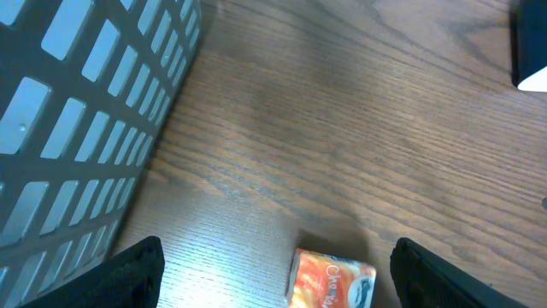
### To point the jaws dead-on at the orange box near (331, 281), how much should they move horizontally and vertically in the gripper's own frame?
Right by 2.0 inches / down by 5.4 inches

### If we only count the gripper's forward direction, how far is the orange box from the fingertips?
Around 4.0 inches

